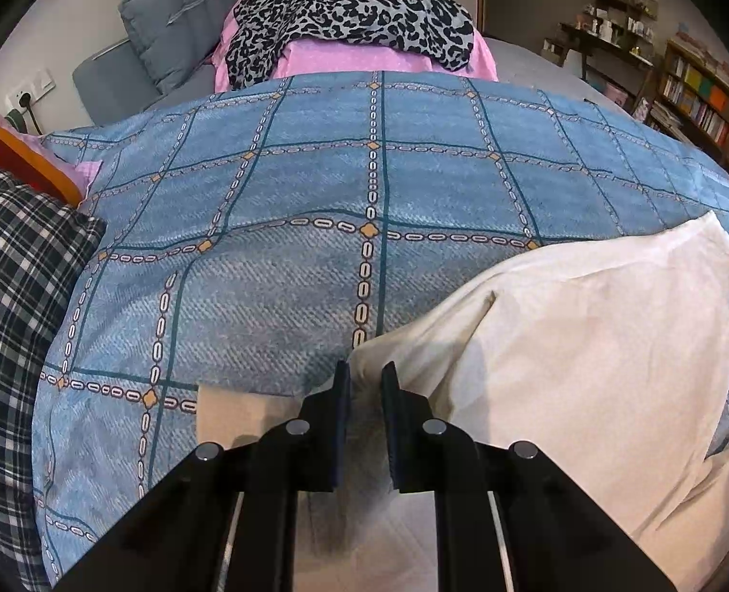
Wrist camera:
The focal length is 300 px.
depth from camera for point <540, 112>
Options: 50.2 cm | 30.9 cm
30.9 cm

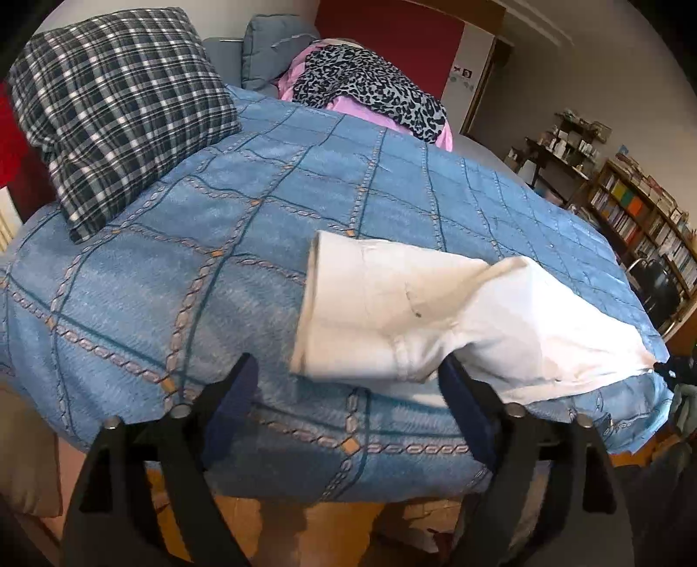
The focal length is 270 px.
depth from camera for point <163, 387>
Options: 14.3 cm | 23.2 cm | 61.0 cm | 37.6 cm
14.3 cm

